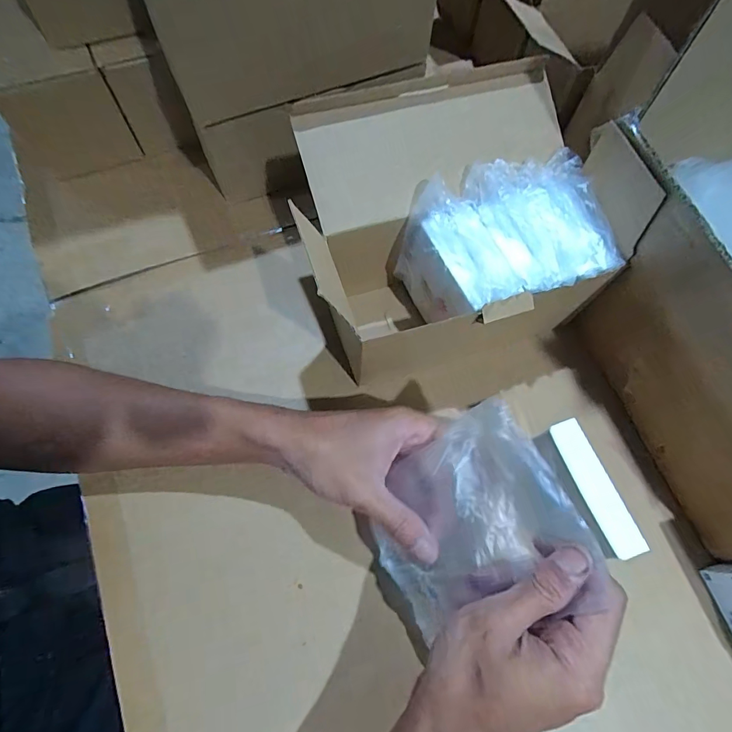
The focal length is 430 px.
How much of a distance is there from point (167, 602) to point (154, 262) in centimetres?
29.3

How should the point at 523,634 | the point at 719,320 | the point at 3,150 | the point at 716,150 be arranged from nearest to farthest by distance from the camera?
the point at 523,634, the point at 719,320, the point at 716,150, the point at 3,150

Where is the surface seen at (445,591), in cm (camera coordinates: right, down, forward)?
(4.9, 13.9, 26.3)

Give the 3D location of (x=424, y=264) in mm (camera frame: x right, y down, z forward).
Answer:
(46, -80, 336)

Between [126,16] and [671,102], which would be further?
[126,16]

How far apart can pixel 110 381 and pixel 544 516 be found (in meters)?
0.31

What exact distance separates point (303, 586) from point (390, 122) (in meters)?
0.36

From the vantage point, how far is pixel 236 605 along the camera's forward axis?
0.31m

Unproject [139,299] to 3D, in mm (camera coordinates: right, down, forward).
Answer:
(-210, -61, 393)

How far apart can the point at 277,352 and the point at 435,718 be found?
0.931 feet

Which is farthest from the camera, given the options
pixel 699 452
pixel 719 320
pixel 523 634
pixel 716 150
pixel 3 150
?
pixel 3 150

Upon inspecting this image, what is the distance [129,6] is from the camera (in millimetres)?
368

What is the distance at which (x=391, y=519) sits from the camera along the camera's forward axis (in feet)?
0.87

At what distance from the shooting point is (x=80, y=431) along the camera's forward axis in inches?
11.50

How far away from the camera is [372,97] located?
12.34 inches

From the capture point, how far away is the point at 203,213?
17.01 inches

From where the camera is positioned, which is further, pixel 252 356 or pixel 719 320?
pixel 252 356

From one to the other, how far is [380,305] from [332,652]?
0.29m

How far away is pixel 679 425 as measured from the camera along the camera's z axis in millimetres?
325

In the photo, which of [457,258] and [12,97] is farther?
[12,97]

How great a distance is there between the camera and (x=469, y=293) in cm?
30.6

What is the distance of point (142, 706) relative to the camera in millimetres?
280

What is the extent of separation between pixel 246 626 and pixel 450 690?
0.16 metres
